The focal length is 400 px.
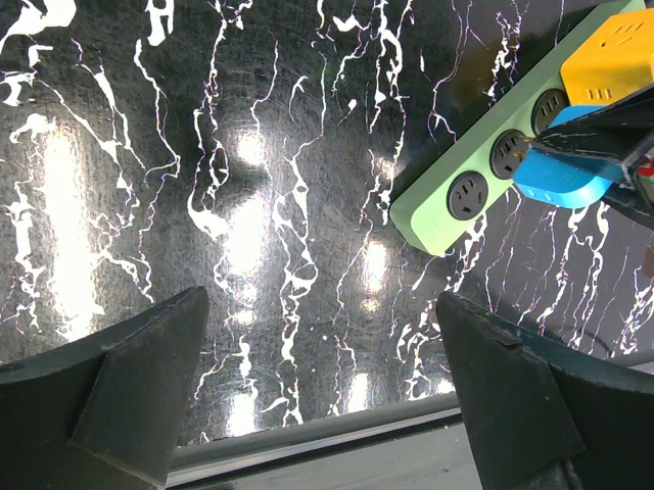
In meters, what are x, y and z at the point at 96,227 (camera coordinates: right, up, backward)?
(-0.135, 0.013, -0.230)

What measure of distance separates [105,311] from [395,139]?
0.738ft

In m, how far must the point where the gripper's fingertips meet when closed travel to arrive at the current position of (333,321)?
0.170

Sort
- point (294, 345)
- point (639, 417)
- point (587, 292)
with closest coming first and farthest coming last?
point (639, 417) < point (294, 345) < point (587, 292)

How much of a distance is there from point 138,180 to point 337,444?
0.937 ft

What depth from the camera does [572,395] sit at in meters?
0.069

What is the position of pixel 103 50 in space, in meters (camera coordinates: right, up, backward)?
(-0.117, 0.103, -0.205)

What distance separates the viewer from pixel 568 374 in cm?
7.2

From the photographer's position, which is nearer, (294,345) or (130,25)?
(130,25)

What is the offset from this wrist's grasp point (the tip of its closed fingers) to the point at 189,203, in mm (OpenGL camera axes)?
(-84, 47, -96)

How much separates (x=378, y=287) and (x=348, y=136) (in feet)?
0.400

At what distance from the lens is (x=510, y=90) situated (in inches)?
12.04

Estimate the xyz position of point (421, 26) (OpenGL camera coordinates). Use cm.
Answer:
(6.3, 15.0, -26.6)

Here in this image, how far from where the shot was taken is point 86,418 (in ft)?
0.239

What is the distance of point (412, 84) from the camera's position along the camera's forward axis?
277 millimetres

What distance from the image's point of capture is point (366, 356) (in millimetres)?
340

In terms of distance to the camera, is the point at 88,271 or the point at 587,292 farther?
the point at 587,292

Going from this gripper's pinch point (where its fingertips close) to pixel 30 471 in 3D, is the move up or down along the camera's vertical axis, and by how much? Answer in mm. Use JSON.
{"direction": "down", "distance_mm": 16}

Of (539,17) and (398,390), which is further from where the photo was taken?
(398,390)

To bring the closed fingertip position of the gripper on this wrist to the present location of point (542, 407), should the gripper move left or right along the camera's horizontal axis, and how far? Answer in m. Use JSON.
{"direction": "right", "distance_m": 0.045}

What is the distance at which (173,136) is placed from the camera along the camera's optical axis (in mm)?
230

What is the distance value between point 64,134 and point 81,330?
0.385ft

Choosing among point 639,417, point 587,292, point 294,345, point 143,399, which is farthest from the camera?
point 587,292

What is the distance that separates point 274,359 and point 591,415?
10.31 inches

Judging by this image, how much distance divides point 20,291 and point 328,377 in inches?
8.72

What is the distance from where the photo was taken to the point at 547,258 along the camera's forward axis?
1.279ft

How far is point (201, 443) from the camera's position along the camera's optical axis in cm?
30.4
